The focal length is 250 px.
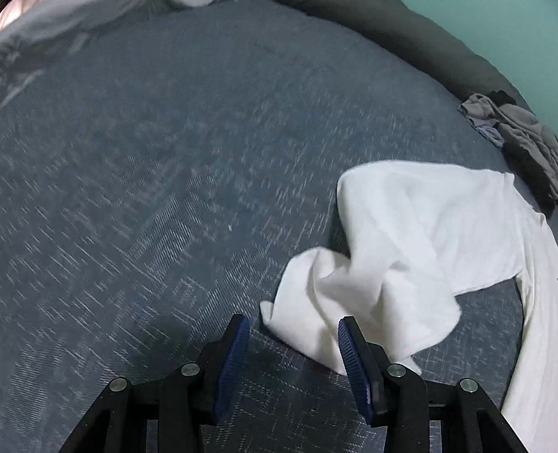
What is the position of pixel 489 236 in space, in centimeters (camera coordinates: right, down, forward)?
(26.8, 0.4, 24.3)

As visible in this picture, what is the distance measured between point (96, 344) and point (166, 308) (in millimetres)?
52

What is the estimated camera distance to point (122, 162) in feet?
0.576

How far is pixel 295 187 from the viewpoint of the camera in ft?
0.667

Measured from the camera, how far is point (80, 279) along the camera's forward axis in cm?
12.3

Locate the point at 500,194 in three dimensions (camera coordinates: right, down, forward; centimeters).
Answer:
(38.7, -7.0, 32.1)

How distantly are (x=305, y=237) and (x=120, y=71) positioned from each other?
1.090ft

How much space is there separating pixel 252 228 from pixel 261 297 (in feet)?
0.157

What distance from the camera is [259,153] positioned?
0.706 feet

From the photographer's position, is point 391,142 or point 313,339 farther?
point 391,142

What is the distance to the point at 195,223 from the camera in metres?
0.165

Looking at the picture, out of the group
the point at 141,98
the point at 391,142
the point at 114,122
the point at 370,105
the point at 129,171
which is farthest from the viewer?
the point at 370,105

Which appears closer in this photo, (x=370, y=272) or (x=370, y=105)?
(x=370, y=272)

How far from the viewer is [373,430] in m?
0.119

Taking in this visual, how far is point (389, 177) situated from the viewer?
8.96 inches

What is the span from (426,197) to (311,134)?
0.136 metres

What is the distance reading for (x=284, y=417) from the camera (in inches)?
4.63
